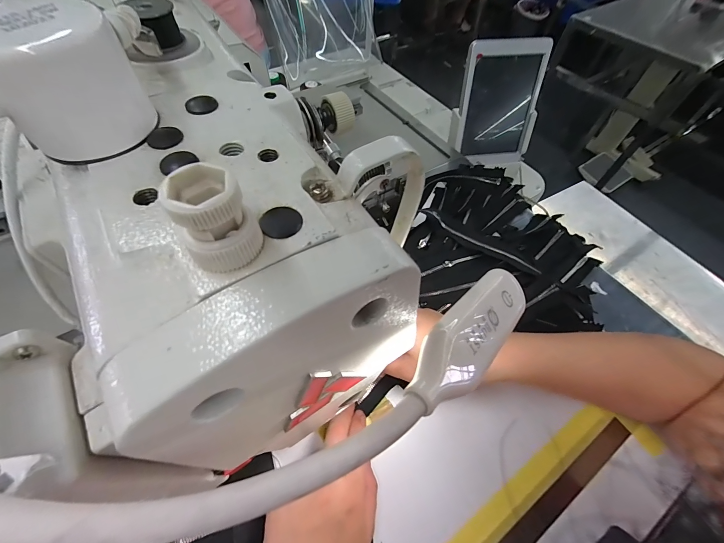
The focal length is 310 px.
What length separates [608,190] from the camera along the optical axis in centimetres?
156.9

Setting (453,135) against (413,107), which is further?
(413,107)

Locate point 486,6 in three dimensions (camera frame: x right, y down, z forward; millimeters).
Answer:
(861, -1839, 2163)

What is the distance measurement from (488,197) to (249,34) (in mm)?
1042

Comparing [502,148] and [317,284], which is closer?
[317,284]

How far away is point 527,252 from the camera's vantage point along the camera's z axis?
41.2cm

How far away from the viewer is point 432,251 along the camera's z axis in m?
0.374

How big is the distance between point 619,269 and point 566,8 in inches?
79.60

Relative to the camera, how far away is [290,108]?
143mm

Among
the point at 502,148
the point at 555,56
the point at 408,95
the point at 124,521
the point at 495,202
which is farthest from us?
the point at 555,56

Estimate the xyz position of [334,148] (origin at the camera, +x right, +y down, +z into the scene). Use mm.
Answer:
(-32, -147, 371)

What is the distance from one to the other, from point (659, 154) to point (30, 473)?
2.869 metres

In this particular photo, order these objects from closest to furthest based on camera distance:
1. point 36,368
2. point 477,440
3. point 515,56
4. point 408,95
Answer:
point 36,368 → point 477,440 → point 515,56 → point 408,95

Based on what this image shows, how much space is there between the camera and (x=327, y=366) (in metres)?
0.110

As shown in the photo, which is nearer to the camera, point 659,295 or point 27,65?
point 27,65

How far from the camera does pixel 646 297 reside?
704mm

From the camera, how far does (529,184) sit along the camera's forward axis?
2.197 feet

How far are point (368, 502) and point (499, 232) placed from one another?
1.171ft

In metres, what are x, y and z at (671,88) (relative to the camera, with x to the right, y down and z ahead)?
(1.419, -0.840, 1.427)

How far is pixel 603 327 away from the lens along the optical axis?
1.179 feet

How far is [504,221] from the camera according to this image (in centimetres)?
44.5

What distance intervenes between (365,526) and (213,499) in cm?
21.2

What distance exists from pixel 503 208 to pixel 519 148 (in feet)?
0.836
